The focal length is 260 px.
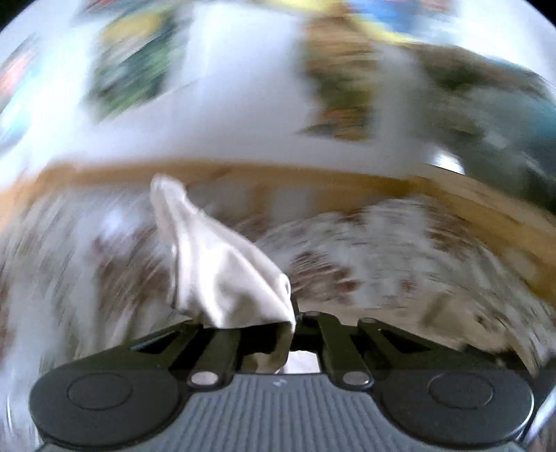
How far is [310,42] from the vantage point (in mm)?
550

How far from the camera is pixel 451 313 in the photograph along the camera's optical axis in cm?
37.6

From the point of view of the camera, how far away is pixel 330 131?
2.197 feet

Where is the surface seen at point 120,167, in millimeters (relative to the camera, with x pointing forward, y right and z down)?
(506, -377, -175)

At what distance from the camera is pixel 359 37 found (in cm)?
56.8

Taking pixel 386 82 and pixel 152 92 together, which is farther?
pixel 386 82

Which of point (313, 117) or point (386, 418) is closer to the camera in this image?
point (386, 418)

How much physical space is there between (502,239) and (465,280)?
179 millimetres

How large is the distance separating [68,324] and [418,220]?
717 mm

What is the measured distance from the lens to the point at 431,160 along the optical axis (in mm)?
787

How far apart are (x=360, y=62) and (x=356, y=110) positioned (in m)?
0.157

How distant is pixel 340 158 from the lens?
706 mm

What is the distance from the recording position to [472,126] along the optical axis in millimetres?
458

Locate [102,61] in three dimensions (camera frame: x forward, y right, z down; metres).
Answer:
(0.421, -0.461, -0.467)

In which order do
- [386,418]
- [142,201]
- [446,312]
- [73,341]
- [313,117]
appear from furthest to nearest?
[313,117], [142,201], [446,312], [73,341], [386,418]

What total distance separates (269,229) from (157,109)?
0.419 m

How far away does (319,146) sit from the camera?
679 mm

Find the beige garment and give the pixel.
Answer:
(226,271)
